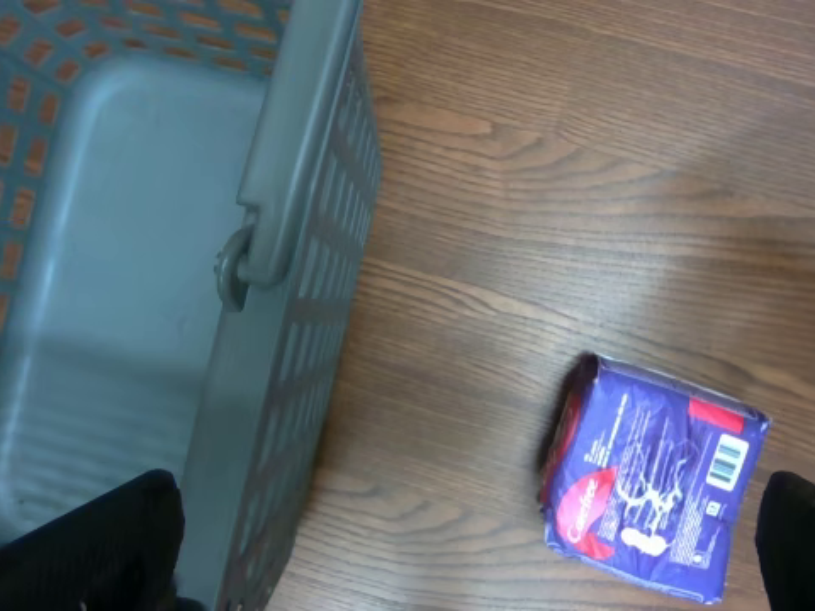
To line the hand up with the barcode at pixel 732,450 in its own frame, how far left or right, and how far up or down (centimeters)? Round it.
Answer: right 17 cm and down 16 cm
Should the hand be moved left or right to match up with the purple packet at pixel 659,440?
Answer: right
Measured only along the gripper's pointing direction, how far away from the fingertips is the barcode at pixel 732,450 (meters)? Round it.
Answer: about 0.20 m
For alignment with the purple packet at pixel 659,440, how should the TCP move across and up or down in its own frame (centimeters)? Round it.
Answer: right 13 cm and down 16 cm
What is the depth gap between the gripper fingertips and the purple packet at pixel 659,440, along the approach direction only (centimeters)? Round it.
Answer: about 20 cm
